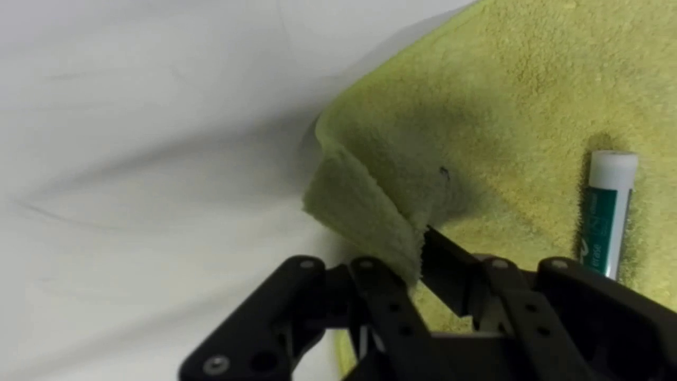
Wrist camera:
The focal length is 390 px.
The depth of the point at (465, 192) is nineteen centimetres.
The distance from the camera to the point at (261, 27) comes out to sixteen centimetres.
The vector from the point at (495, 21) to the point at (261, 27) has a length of ten centimetres.
